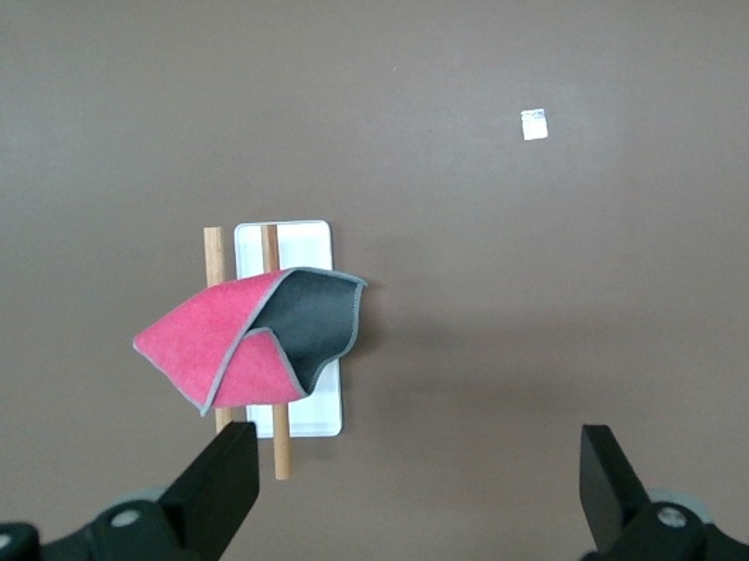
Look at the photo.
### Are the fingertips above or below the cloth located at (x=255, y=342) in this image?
In the image, the fingertips are below the cloth located at (x=255, y=342).

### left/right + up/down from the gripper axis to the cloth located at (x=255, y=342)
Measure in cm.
To line the gripper up with the cloth located at (x=255, y=342) in its own frame, it should move 16.4cm left and 6.3cm down.

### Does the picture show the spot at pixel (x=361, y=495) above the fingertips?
No.

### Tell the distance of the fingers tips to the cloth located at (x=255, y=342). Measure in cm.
Right now, the cloth located at (x=255, y=342) is 34.9cm from the gripper tips.

